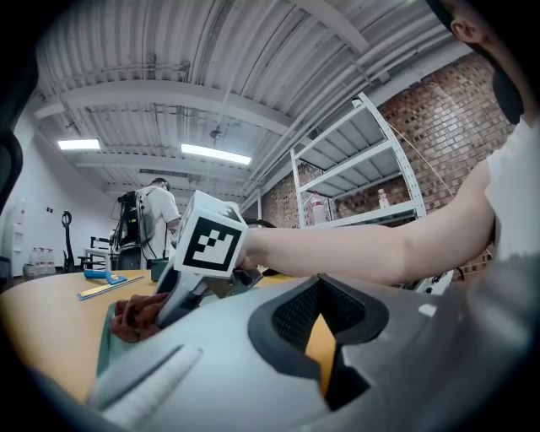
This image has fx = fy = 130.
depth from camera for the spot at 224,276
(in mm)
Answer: 130 millimetres
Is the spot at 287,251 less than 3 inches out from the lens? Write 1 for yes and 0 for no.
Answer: 0
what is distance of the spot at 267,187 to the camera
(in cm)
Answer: 327.3 centimetres
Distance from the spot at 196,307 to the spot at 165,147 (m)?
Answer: 3.425 metres
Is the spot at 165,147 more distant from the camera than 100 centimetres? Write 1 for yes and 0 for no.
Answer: 1
